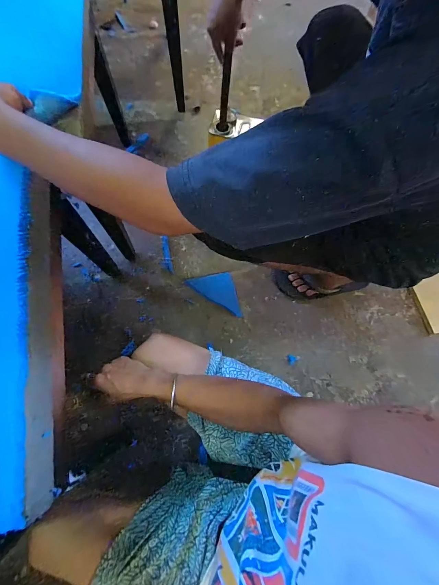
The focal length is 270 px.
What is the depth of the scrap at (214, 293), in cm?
86.2
